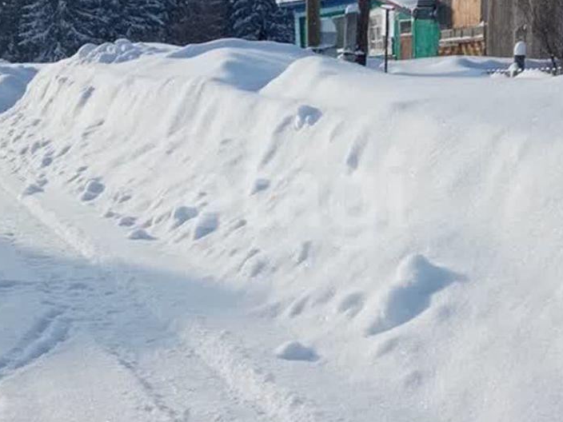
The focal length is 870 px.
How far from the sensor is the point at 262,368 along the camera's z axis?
3.97m

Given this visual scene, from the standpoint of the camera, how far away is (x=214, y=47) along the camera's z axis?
1363 cm

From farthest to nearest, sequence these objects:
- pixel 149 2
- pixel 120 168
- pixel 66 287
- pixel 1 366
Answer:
pixel 149 2 → pixel 120 168 → pixel 66 287 → pixel 1 366

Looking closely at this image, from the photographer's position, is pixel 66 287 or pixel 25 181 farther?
pixel 25 181

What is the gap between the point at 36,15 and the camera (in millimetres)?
44758

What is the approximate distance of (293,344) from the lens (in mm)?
4196

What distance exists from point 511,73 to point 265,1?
3685 centimetres

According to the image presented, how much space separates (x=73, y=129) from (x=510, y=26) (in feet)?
45.3

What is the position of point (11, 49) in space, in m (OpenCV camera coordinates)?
(-14.52, -8.67, 46.75)

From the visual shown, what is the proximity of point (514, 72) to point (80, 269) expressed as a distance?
26.9ft

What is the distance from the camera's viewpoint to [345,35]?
51.1ft

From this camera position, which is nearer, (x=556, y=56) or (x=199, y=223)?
(x=199, y=223)

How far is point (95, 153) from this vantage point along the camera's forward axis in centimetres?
964

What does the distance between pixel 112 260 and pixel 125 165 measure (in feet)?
9.48

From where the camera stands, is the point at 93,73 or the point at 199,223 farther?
the point at 93,73

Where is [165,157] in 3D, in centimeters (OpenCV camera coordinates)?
(-109, -50, 813)

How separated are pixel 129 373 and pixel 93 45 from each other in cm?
1437

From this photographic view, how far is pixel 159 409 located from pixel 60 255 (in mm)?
2836

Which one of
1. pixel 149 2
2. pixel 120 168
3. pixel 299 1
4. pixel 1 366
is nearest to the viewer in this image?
pixel 1 366

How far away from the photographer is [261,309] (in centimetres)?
476

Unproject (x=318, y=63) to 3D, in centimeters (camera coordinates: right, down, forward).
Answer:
(37, -145, 848)

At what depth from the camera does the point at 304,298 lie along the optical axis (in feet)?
15.3

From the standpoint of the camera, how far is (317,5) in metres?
15.8
